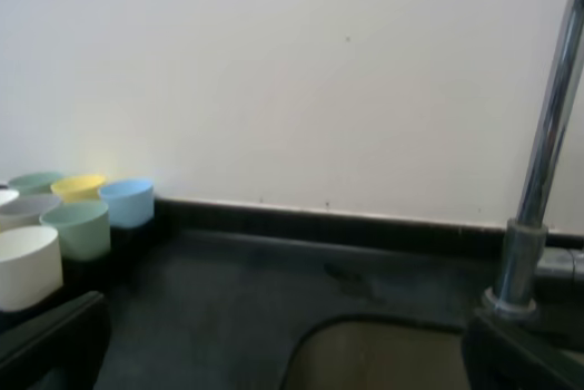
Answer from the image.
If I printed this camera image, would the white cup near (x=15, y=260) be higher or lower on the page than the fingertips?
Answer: In the camera image, the white cup near (x=15, y=260) appears higher than the fingertips.
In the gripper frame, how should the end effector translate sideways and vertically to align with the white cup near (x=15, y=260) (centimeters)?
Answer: Move 27.0 cm to the left and 14.9 cm down.
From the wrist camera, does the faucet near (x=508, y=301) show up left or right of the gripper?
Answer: The answer is right.
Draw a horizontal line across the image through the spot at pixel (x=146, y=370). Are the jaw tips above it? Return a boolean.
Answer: True.
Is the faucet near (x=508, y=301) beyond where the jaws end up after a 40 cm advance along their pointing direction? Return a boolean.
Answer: False
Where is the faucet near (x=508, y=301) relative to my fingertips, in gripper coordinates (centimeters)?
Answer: Using the gripper's own axes, the move from the fingertips to the faucet near (x=508, y=301) is 23.8 cm to the right, 21.5 cm down and 22.7 cm forward.
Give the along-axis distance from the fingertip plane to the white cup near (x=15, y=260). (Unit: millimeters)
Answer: 206 mm.
